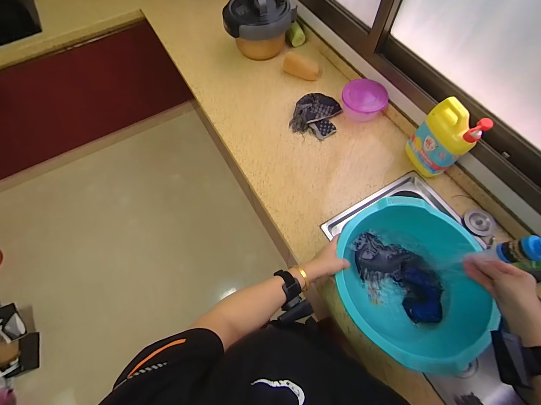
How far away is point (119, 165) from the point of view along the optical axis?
6.034 feet

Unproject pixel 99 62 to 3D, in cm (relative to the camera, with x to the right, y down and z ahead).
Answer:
(-109.1, -89.2, 153.6)

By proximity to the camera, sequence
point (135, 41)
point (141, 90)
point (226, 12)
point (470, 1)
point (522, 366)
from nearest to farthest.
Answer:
point (522, 366)
point (470, 1)
point (226, 12)
point (135, 41)
point (141, 90)

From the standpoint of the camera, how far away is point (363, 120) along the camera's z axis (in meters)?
0.909

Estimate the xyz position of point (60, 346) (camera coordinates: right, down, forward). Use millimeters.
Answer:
(-1225, 845, 1407)

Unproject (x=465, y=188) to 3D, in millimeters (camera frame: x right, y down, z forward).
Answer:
(632, -45, 780)

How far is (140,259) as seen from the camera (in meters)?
1.647

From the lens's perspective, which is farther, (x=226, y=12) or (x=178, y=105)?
(x=178, y=105)

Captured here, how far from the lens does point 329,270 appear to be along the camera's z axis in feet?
1.680

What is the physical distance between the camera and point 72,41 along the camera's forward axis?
4.158 ft

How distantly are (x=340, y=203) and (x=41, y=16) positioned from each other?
181.7cm

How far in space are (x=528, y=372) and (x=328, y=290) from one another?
380 millimetres

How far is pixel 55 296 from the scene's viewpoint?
1.491 meters

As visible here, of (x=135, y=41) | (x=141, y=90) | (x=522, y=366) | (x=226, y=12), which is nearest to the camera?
(x=522, y=366)

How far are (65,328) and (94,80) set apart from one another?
5.159 ft

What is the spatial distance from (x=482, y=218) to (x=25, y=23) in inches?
90.74

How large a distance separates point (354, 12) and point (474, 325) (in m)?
1.043

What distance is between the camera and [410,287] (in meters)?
0.635

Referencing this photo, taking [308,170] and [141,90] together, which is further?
[141,90]

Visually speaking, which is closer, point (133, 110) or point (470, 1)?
point (470, 1)

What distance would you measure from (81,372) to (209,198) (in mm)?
1273

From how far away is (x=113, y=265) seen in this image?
5.314 feet

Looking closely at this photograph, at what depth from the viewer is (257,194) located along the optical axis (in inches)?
31.39
